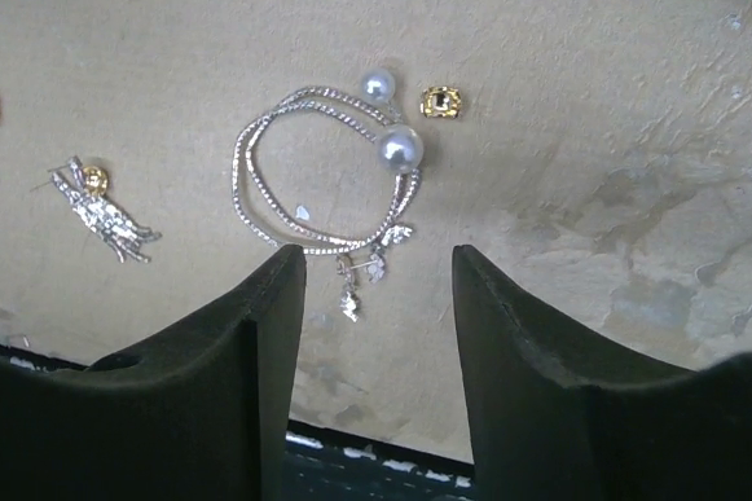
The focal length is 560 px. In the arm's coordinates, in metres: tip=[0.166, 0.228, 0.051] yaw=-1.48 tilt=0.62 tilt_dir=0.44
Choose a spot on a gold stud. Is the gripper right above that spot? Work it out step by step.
Gold stud: at (443, 102)
Where the gripper would land: (410, 204)
Gap right in the image: about 0.011 m
Gap up in the image: about 0.035 m
Image right, in the arm's axes = (cos(yaw), sin(yaw)) = (cos(-1.48), sin(-1.48)) = (0.091, -0.996)
Image up, in the arm's axes = (-sin(yaw), cos(yaw)) = (0.996, 0.091)
Move = gap right * image right + gap up * image up = 0.011 * (0.091, -0.996) + 0.035 * (0.996, 0.091) = (0.036, -0.008) m
Goal = tip + move = (0.166, 0.228) + (0.036, -0.008) = (0.202, 0.220) m
Length of the move = sqrt(0.036^2 + (-0.008)^2) = 0.037 m
Lined up (within 0.02 m)? 0.037 >= 0.02, so no
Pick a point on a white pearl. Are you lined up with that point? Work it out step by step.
White pearl: at (398, 141)
Where the gripper would land: (410, 204)
Gap right in the image: about -0.003 m
Gap up in the image: about 0.022 m
Image right, in the arm's axes = (cos(yaw), sin(yaw)) = (cos(-1.48), sin(-1.48)) = (0.091, -0.996)
Image up, in the arm's axes = (-sin(yaw), cos(yaw)) = (0.996, 0.091)
Move = gap right * image right + gap up * image up = -0.003 * (0.091, -0.996) + 0.022 * (0.996, 0.091) = (0.022, 0.005) m
Goal = tip + move = (0.166, 0.228) + (0.022, 0.005) = (0.188, 0.233) m
Length of the move = sqrt(0.022^2 + 0.005^2) = 0.023 m
Lined up (within 0.02 m)? 0.023 >= 0.02, so no
